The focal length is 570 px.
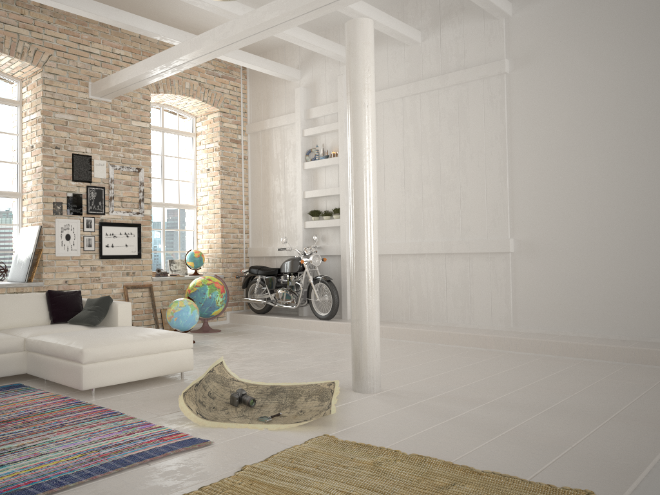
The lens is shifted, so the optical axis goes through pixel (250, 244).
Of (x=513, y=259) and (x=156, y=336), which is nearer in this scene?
(x=156, y=336)

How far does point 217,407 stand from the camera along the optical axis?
14.0 feet

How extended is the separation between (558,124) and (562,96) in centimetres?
32

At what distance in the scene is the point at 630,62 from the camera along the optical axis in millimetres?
6266

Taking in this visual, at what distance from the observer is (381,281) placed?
8460mm

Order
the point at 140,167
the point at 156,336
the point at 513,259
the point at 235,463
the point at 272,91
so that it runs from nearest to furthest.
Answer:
the point at 235,463, the point at 156,336, the point at 513,259, the point at 140,167, the point at 272,91

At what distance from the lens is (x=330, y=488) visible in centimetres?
273

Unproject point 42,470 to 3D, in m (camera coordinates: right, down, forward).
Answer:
(-1.11, 1.20, 3.07)

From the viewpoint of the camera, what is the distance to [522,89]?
7076mm

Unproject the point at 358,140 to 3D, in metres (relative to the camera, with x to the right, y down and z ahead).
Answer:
(0.89, -0.86, 4.76)

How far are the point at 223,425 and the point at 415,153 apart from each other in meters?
5.53

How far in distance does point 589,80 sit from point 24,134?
7244 millimetres

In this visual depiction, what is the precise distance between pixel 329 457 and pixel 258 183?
749cm

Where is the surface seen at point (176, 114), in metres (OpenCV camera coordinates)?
(-1.31, -2.31, 10.21)

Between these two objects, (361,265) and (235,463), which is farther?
(361,265)

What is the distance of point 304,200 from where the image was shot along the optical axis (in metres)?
9.41

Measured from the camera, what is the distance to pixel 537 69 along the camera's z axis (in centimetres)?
695

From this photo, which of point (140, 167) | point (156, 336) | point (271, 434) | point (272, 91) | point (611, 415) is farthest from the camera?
point (272, 91)

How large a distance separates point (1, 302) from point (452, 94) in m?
6.15

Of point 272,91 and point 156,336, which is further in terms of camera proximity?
point 272,91

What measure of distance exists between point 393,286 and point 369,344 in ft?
12.4

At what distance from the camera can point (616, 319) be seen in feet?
20.8

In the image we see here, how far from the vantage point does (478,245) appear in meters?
7.36
